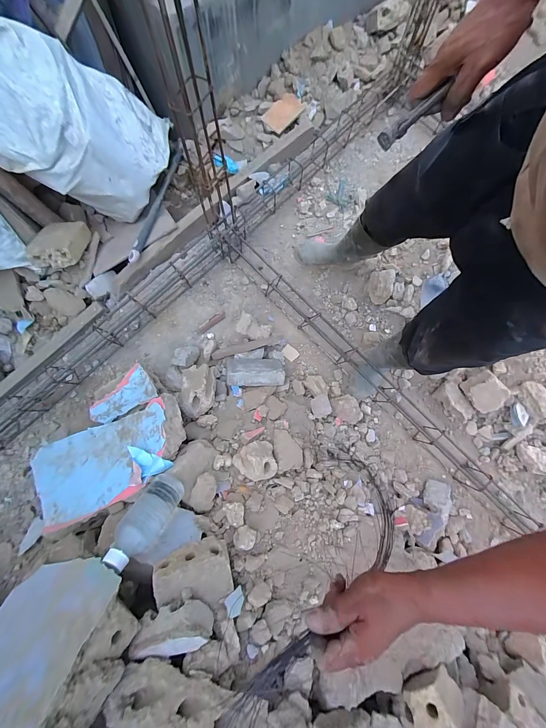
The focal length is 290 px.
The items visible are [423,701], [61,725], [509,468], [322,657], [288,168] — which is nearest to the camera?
[322,657]

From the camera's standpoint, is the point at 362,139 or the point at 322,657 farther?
the point at 362,139

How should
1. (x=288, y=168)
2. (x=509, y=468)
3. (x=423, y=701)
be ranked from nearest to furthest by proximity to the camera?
1. (x=423, y=701)
2. (x=509, y=468)
3. (x=288, y=168)

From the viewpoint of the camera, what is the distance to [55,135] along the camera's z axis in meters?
0.956

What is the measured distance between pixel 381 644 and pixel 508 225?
577 mm

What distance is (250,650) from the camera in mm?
681

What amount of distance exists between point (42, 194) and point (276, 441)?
4.550ft

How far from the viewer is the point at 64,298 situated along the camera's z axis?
1.228 m

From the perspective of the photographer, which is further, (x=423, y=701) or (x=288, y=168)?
(x=288, y=168)

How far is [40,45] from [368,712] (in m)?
1.906

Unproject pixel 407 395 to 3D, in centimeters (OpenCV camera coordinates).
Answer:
(54.1, 12.6, 117.9)

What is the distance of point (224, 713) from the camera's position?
0.557 metres

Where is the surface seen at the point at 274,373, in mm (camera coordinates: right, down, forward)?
(6, 34, 1053)

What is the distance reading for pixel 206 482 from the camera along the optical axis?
83.2cm

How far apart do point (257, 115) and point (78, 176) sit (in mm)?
846

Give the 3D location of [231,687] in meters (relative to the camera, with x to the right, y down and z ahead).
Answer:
(-0.085, 0.658, 0.596)

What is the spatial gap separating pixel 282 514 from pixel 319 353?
614mm

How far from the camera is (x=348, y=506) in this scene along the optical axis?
87.4 cm

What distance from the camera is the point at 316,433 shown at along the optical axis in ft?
3.316

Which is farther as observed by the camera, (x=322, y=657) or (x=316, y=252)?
(x=316, y=252)

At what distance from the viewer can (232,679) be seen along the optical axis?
60.9cm

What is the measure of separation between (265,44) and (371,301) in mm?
1194

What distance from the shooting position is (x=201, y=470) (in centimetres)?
88.5
